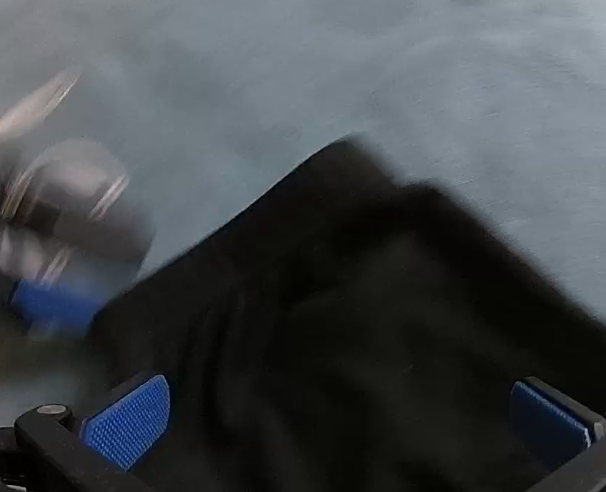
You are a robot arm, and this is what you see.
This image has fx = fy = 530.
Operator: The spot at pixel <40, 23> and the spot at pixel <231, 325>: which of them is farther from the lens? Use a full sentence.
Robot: Looking at the spot at pixel <40, 23> and the spot at pixel <231, 325>, the one further back is the spot at pixel <40, 23>.
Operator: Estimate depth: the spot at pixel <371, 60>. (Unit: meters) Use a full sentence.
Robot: Seen from the camera, the spot at pixel <371, 60> lies at a depth of 0.272 m.
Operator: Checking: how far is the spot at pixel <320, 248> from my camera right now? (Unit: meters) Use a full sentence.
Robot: The spot at pixel <320, 248> appears at a camera distance of 0.227 m.
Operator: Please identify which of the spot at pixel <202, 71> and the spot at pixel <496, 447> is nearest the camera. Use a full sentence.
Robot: Of the spot at pixel <202, 71> and the spot at pixel <496, 447>, the shallower in depth is the spot at pixel <496, 447>.
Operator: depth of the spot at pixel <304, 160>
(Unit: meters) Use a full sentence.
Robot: The spot at pixel <304, 160> has a depth from the camera of 0.254 m.
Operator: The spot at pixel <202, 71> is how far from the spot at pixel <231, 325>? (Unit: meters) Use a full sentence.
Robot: The vector from the spot at pixel <231, 325> to the spot at pixel <202, 71> has a length of 0.150 m.
